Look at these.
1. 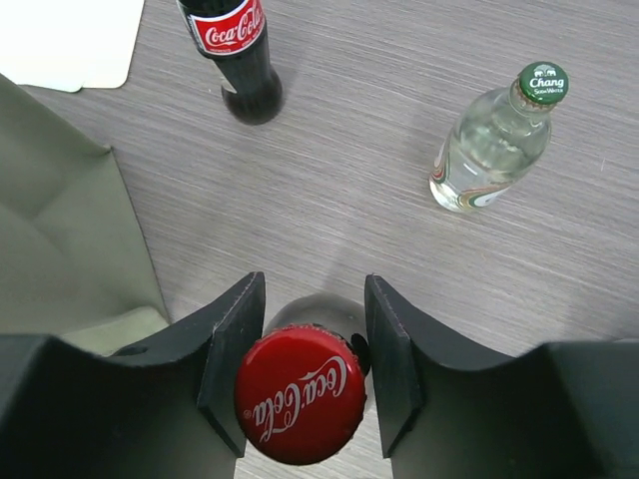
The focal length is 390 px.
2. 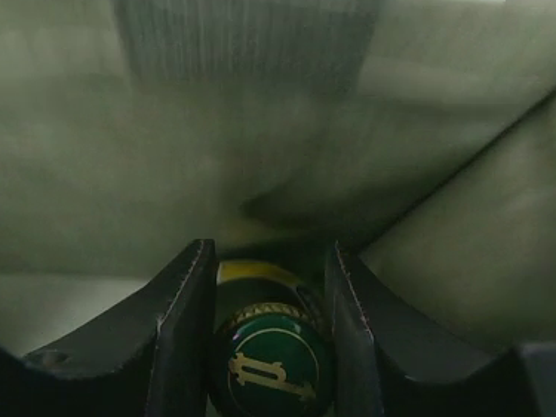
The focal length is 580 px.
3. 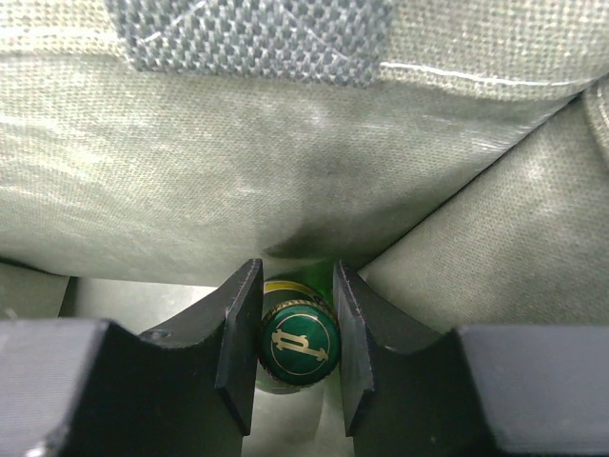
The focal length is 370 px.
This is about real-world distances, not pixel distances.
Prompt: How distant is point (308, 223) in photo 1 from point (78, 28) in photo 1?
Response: roughly 0.349 m

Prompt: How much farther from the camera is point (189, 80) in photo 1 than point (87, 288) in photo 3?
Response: 0.127 m

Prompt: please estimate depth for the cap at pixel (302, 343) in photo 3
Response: roughly 0.111 m

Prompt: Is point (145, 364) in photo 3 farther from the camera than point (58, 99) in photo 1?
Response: nope

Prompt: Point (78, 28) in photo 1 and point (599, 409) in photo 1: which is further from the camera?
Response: point (78, 28) in photo 1

